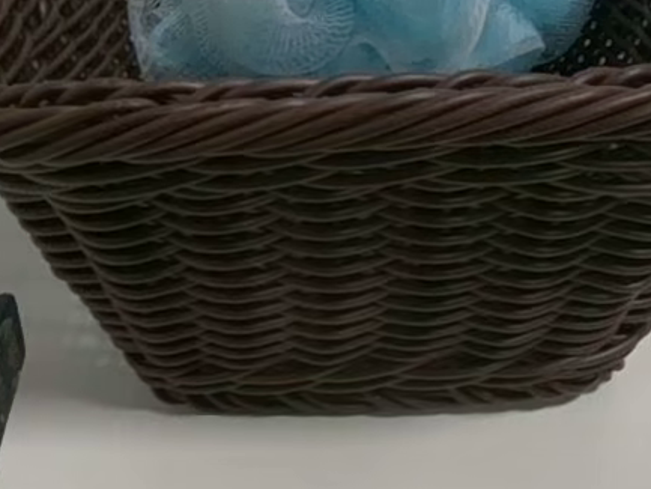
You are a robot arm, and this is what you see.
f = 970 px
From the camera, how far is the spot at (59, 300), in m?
0.304 m
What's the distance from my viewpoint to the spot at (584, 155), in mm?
191 mm
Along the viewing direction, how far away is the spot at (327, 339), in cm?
23.4 cm
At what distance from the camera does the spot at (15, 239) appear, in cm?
33.0 cm
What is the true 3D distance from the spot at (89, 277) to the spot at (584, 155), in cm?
11.2 cm
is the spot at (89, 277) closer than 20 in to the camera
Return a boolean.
true
